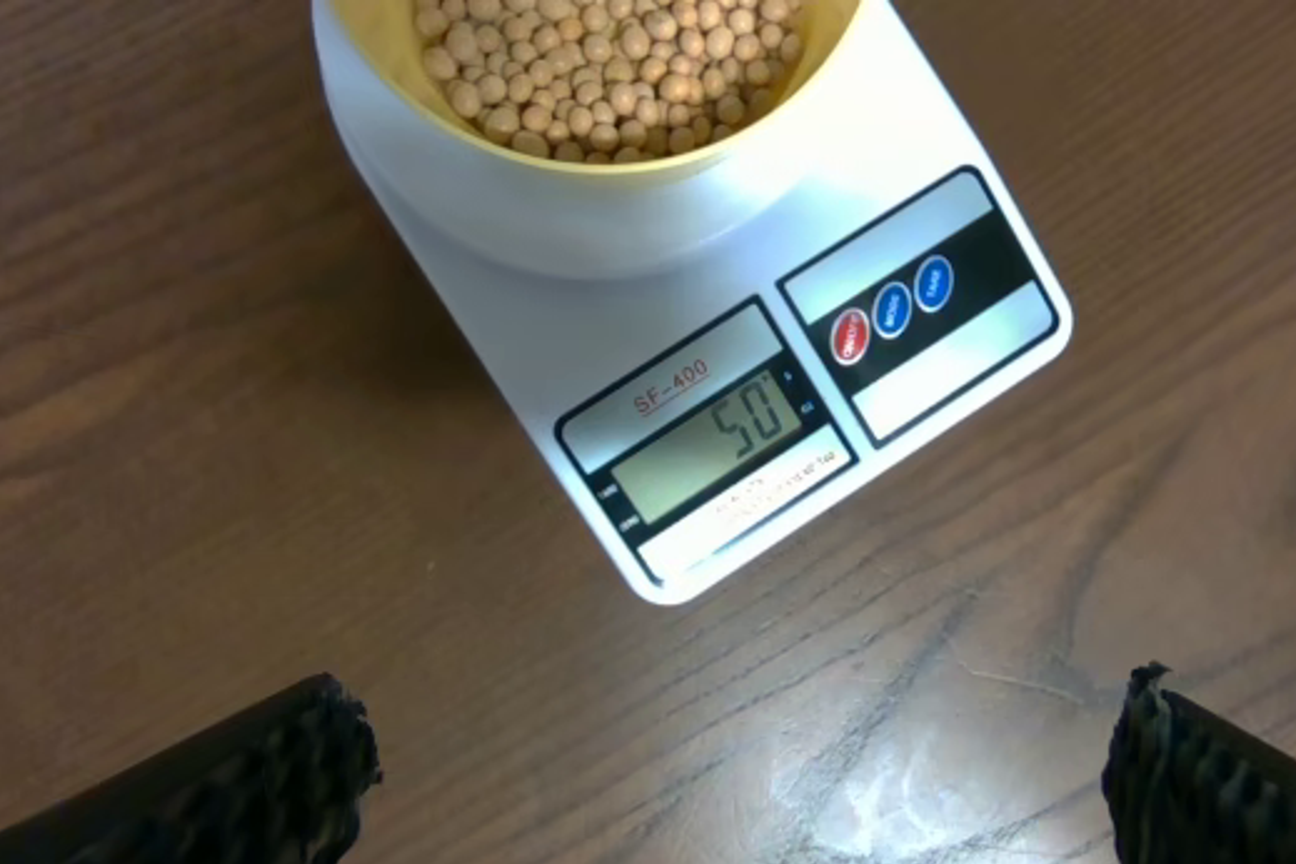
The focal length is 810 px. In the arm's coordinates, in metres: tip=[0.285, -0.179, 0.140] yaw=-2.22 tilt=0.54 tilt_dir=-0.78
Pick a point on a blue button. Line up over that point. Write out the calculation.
Blue button: pixel (935, 275)
Spot straight below the gripper: (703, 601)
Error right in the image ~ 0.063 m
Error up in the image ~ 0.093 m
Image right, in the arm's axes = (cos(yaw), sin(yaw)) = (cos(-2.22), sin(-2.22)) = (-0.605, -0.797)
Image up, in the arm's axes = (-sin(yaw), cos(yaw)) = (0.797, -0.605)
Move = error right * image right + error up * image up = 0.063 * (-0.605, -0.797) + 0.093 * (0.797, -0.605) = (0.036, -0.106) m
New position = tip + move = (0.285, -0.179) + (0.036, -0.106) = (0.321, -0.285) m
Distance to move = sqrt(0.036**2 + (-0.106)**2) = 0.112 m
Lined up already (within 0.02 m)? 0.112 >= 0.02, so no
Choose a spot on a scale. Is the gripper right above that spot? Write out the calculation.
Scale: pixel (725, 385)
Spot straight below the gripper: (703, 601)
Error right in the image ~ 0.005 m
Error up in the image ~ 0.061 m
Image right, in the arm's axes = (cos(yaw), sin(yaw)) = (cos(-2.22), sin(-2.22)) = (-0.605, -0.797)
Image up, in the arm's axes = (-sin(yaw), cos(yaw)) = (0.797, -0.605)
Move = error right * image right + error up * image up = 0.005 * (-0.605, -0.797) + 0.061 * (0.797, -0.605) = (0.046, -0.041) m
New position = tip + move = (0.285, -0.179) + (0.046, -0.041) = (0.331, -0.220) m
Distance to move = sqrt(0.046**2 + (-0.041)**2) = 0.062 m
Lined up (within 0.02 m)? 0.062 >= 0.02, so no
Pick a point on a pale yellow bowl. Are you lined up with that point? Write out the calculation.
Pale yellow bowl: pixel (385, 51)
Spot straight below the gripper: (703, 601)
Error right in the image ~ -0.069 m
Error up in the image ~ 0.121 m
Image right, in the arm's axes = (cos(yaw), sin(yaw)) = (cos(-2.22), sin(-2.22)) = (-0.605, -0.797)
Image up, in the arm's axes = (-sin(yaw), cos(yaw)) = (0.797, -0.605)
Move = error right * image right + error up * image up = -0.069 * (-0.605, -0.797) + 0.121 * (0.797, -0.605) = (0.138, -0.018) m
New position = tip + move = (0.285, -0.179) + (0.138, -0.018) = (0.423, -0.197) m
Distance to move = sqrt(0.138**2 + (-0.018)**2) = 0.139 m
Lined up (within 0.02 m)? 0.139 >= 0.02, so no
